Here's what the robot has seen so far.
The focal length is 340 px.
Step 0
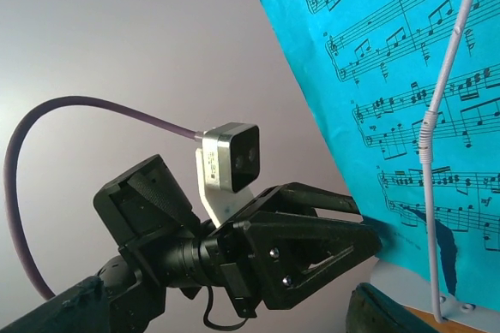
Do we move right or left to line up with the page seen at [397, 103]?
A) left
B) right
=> B)
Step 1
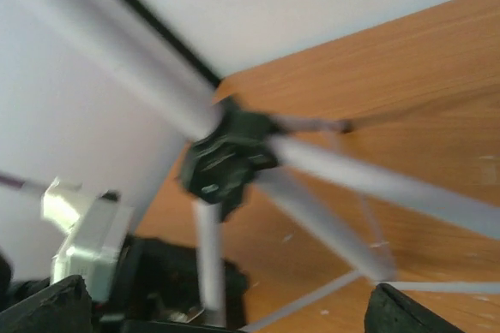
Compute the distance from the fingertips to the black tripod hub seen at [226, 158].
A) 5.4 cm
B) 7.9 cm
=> B)
